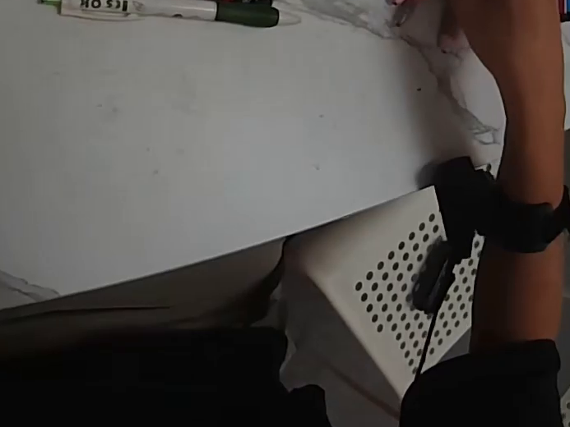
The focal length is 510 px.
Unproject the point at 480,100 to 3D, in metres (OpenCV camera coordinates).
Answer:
(0.147, -0.078, 0.352)

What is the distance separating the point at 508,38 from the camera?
25.2 centimetres

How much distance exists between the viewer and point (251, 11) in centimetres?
25.8

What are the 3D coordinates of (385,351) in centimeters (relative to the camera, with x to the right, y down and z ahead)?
(15.3, 21.3, 74.2)

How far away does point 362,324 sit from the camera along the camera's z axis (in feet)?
2.310

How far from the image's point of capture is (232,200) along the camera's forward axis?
0.284 metres

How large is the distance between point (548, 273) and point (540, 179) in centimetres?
7.0

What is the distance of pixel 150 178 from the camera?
0.263 meters

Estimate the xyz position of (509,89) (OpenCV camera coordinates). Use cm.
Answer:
(13.1, -6.5, 26.5)

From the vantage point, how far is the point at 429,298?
74.0 centimetres

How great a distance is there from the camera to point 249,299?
45.1 cm

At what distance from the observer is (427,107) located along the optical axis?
1.088 feet

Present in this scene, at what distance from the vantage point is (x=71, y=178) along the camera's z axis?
0.806ft
